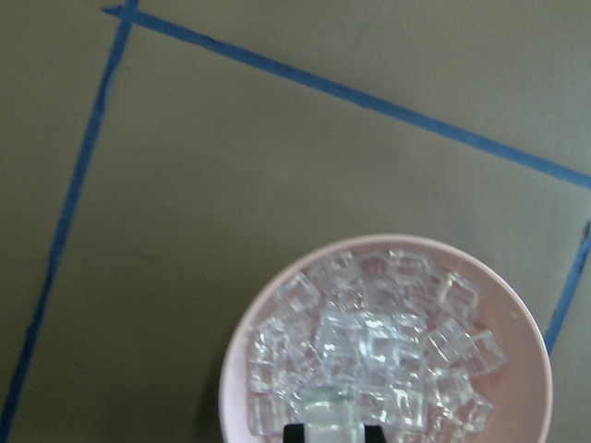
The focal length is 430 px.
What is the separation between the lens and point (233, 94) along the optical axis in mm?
333

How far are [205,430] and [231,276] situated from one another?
0.432 ft

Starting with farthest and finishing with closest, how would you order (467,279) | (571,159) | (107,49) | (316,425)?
(571,159) > (107,49) > (467,279) > (316,425)

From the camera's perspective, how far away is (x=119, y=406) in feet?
1.149

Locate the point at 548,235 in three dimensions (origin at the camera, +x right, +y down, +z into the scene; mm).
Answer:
(207, 13, 352)

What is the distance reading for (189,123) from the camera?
13.12 inches

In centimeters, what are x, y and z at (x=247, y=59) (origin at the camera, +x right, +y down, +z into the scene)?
(-3.8, -12.5, 33.1)

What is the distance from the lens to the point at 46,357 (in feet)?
1.131

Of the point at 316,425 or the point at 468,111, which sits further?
the point at 468,111

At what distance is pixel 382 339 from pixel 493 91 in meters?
0.215

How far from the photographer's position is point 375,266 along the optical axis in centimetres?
30.1

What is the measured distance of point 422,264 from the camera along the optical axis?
0.292 metres

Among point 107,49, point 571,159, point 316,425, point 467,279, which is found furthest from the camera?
point 571,159

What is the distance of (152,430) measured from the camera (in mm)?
353

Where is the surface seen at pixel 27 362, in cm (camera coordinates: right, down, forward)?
(-21.8, 11.5, 34.4)

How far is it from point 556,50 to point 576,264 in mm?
175

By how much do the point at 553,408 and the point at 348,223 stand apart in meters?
0.241

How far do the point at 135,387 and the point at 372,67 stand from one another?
1.052ft

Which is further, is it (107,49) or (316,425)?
(107,49)

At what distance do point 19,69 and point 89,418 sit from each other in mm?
283

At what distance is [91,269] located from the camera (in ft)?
1.115

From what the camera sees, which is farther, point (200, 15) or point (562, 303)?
point (562, 303)

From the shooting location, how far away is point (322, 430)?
15.1 centimetres
